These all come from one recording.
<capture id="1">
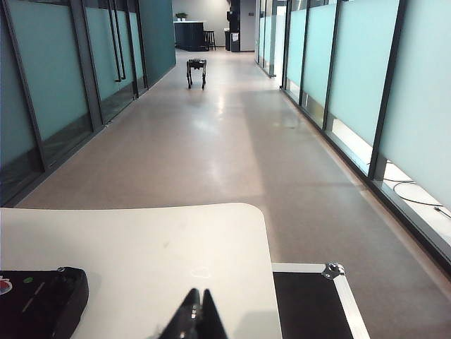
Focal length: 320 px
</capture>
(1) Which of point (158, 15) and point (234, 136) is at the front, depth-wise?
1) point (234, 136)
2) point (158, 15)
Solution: 1
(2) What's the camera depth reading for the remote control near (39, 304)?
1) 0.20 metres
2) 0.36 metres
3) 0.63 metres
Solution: 2
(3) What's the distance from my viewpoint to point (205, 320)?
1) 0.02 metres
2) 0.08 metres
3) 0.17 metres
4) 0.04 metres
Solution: 2
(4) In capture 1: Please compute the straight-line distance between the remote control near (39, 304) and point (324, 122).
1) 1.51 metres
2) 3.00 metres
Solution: 2
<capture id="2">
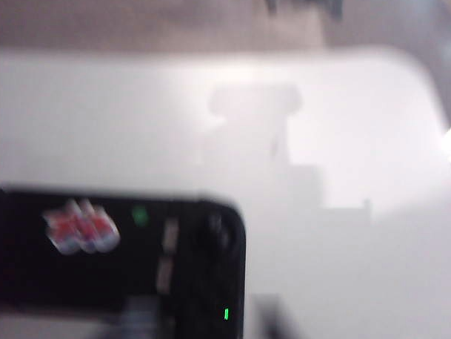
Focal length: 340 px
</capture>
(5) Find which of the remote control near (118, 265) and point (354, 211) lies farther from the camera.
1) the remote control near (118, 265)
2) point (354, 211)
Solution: 2
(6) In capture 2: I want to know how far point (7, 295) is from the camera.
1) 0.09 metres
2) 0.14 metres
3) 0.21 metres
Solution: 3
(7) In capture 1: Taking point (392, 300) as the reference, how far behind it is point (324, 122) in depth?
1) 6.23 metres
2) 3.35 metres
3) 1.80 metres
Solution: 3
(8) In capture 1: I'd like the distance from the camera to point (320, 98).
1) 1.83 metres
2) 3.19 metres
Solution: 2
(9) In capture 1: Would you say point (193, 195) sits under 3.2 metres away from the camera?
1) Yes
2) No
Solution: 1
